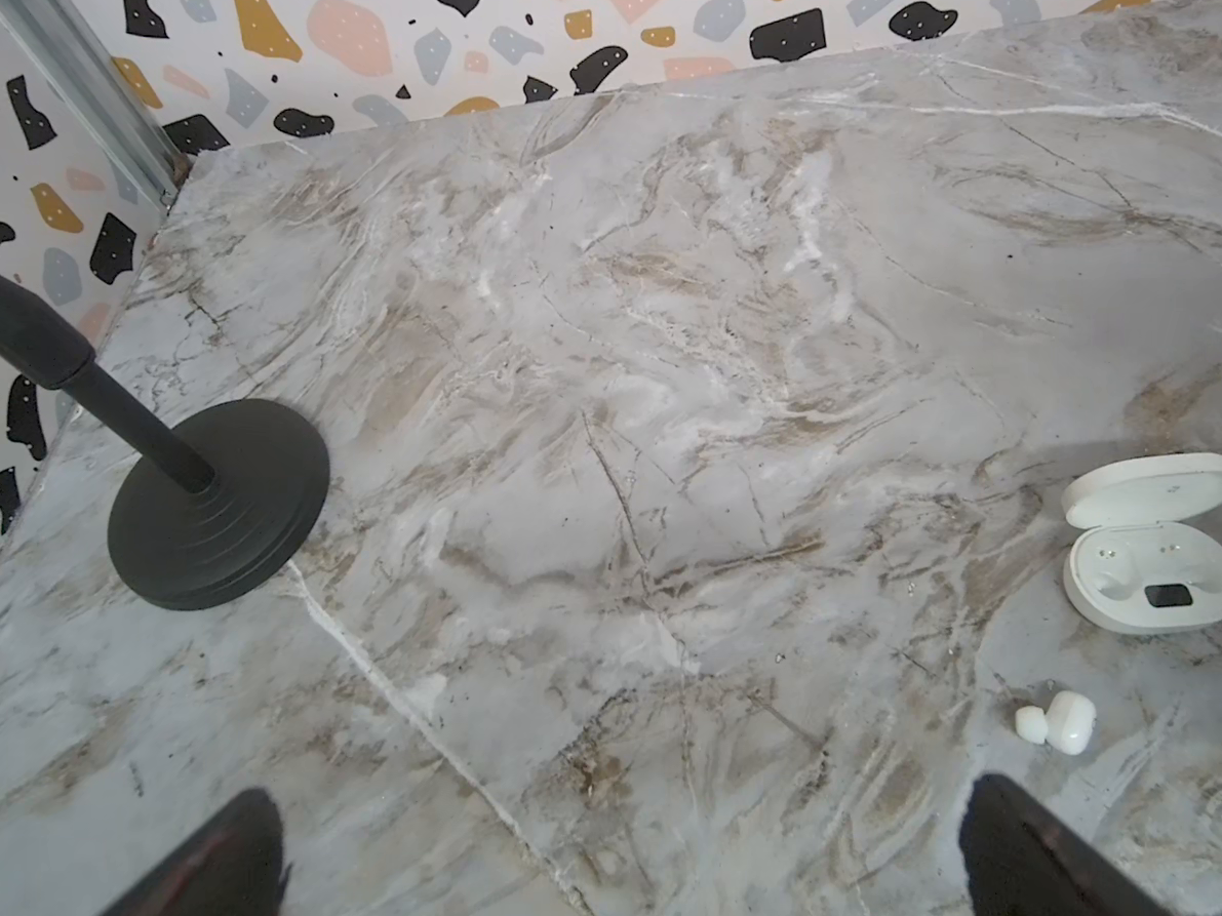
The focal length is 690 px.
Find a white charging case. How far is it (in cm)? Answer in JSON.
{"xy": [1148, 575], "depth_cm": 26.9}
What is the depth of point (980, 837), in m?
0.089
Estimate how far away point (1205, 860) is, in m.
0.235
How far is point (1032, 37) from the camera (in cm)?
49.3
